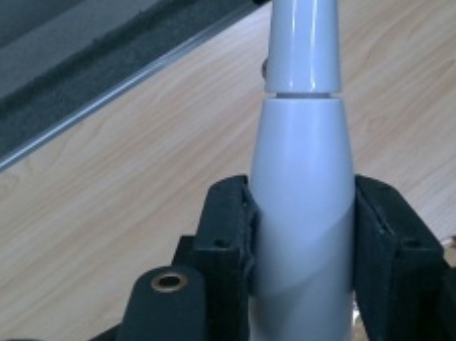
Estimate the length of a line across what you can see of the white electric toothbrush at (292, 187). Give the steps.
Physical size ≈ 2.2 cm
Opposite edges: (251, 187), (353, 188)
Size in pixels = √((353 - 251)² + (188 - 187)²) = 102 px
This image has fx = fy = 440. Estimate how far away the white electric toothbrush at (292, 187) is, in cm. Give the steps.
Distance = focal length · physical size / size in pixels = 440 · 2.2 / 102 = 9.5 cm
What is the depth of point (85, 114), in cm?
121.9
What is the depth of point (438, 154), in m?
0.347
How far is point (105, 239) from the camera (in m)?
0.343
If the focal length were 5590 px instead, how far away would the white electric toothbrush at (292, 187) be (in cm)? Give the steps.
Distance = focal length · physical size / size in pixels = 5590 · 2.2 / 102 = 120.6 cm
